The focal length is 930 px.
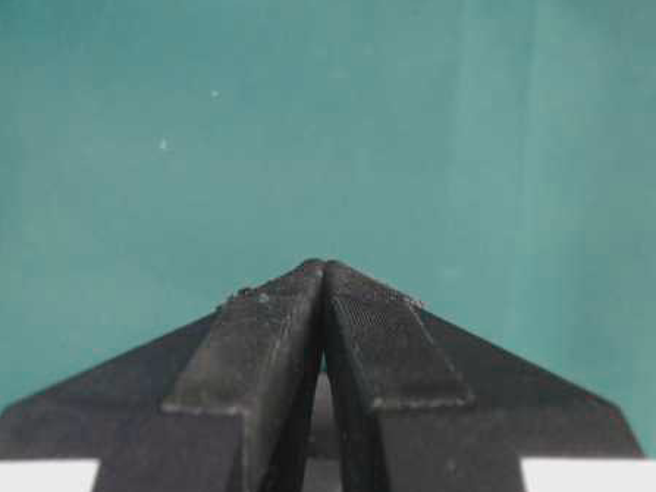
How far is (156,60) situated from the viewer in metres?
0.258

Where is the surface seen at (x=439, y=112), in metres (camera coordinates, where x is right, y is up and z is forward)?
(0.032, 0.038, 0.265)

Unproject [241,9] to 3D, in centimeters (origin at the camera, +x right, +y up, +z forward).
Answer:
(-2.4, 6.5, 25.7)

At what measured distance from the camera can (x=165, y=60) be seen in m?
0.258

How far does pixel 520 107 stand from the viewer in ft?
0.872

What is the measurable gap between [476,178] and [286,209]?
55mm

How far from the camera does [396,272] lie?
10.72 inches

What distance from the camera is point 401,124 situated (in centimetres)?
26.5

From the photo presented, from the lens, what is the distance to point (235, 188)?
0.265 m

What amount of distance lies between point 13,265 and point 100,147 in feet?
0.139

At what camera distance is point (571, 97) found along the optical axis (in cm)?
26.6

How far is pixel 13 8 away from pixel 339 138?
9.6 centimetres

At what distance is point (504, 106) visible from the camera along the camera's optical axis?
0.871 ft

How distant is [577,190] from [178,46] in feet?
0.396

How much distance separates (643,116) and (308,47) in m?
0.097

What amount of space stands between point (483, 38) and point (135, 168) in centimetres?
10.4

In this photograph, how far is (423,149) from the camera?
0.874 feet

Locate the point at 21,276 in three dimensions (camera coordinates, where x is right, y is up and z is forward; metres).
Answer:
(-0.088, -0.009, 0.266)
